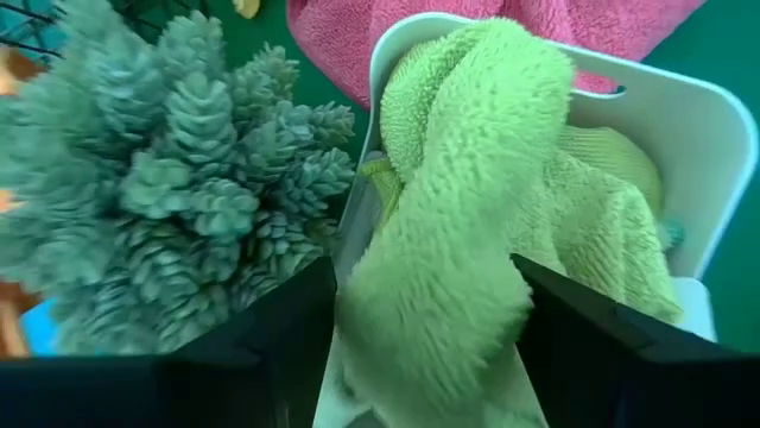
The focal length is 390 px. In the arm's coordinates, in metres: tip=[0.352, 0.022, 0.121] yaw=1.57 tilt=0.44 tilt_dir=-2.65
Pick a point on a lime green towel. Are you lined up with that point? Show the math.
Lime green towel: pixel (457, 226)
Where the gripper would land: (416, 279)
Error right in the image ≈ 0.012 m
Error up in the image ≈ 0.015 m
Image right, in the arm's axes = (cos(yaw), sin(yaw)) = (cos(1.57), sin(1.57)) = (0.001, 1.000)
Image up, in the arm's axes = (-sin(yaw), cos(yaw)) = (-1.000, 0.001)
Move = error right * image right + error up * image up = 0.012 * (0.001, 1.000) + 0.015 * (-1.000, 0.001) = (-0.015, 0.012) m
New position = tip + move = (0.352, 0.022) + (-0.015, 0.012) = (0.337, 0.034) m
Length of the move = sqrt((-0.015)^2 + 0.012^2) = 0.019 m
Lined up (within 0.02 m)? 0.019 < 0.02, so yes
